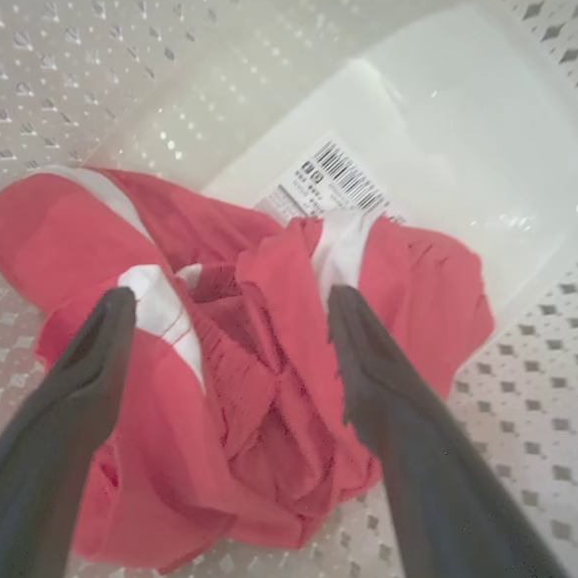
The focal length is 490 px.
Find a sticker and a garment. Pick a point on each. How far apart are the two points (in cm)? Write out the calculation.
Sticker: at (327, 185), depth ≈ 24.6 cm
Garment: at (230, 403), depth ≈ 17.9 cm
Offset across the image ≈ 10.0 cm
Depth offset = 24.6 - 17.9 = 6.7 cm
Total distance = sqrt(offset across the image^2 + depth offset^2) = sqrt(10.0^2 + 6.7^2) = 12.0 cm
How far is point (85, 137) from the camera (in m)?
0.202
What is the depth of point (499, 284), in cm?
24.0
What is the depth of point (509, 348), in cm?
22.2
